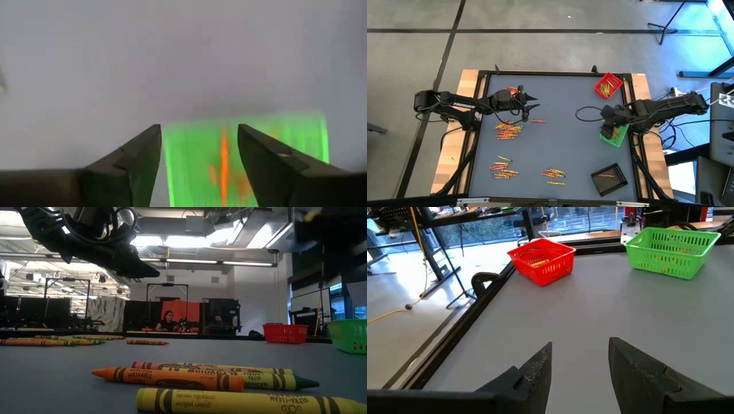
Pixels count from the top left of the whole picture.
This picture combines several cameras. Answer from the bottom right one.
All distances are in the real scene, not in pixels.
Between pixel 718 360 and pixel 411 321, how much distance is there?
8.034 ft

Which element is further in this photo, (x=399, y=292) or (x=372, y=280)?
(x=372, y=280)

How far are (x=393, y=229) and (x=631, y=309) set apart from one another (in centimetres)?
238.9

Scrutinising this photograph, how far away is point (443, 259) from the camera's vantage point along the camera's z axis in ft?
10.009

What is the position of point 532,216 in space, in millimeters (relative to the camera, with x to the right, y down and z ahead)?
(-179, -939, 2228)

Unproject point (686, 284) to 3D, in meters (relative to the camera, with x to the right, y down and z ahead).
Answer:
(0.255, -0.049, 0.411)

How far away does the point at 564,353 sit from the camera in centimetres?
33.3

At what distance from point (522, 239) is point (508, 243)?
256mm

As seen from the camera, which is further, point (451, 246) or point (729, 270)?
point (451, 246)

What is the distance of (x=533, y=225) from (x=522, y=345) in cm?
207.0

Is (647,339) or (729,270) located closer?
(647,339)

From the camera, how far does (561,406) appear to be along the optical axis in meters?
0.266

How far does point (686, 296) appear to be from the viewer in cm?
38.4

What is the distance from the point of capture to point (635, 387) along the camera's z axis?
0.074 meters

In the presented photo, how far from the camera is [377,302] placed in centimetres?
268.4

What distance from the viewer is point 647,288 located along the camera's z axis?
425 mm

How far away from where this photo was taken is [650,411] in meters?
0.064

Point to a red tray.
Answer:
(542,260)
